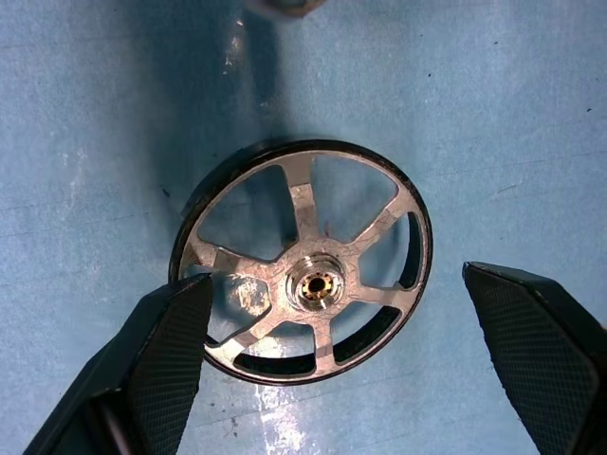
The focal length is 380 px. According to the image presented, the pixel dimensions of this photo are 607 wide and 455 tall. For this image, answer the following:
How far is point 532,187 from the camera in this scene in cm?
15.3

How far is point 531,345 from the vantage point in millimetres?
75

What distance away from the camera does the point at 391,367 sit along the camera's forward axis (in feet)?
0.571

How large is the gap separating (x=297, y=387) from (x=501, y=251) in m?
0.107

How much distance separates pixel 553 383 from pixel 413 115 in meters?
0.094

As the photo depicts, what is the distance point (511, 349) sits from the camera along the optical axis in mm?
84

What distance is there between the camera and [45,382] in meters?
0.136

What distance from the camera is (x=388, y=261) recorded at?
150mm

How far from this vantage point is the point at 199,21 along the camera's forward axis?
0.109 metres

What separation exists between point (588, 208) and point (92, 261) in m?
0.203

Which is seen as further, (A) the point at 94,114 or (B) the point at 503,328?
(A) the point at 94,114

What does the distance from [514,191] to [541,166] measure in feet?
0.047

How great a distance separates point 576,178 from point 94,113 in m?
0.185

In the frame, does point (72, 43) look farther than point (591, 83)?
No

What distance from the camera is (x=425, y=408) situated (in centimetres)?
18.9

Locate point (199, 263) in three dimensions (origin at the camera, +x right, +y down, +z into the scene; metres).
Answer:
(-0.033, 0.010, 0.114)

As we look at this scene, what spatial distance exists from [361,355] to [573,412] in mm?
81

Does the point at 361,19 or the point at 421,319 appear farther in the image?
the point at 421,319

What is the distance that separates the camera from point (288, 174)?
0.375 ft

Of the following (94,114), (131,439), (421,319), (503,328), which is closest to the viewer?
(131,439)

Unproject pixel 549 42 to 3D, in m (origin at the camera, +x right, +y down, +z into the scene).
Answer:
(0.088, -0.070, 0.133)

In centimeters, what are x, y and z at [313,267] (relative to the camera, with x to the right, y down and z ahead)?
(0.2, 1.1, 12.1)

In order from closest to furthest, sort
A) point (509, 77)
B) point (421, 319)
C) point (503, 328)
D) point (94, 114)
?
point (503, 328), point (94, 114), point (509, 77), point (421, 319)
